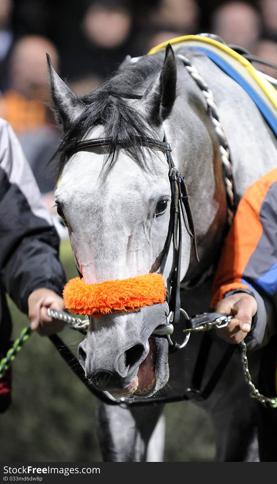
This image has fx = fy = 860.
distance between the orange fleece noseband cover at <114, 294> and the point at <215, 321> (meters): 0.3
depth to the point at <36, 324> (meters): 2.2
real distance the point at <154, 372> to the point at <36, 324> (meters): 0.5
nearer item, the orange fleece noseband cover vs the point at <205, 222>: orange fleece noseband cover
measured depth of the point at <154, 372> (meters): 1.9
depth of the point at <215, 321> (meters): 1.9
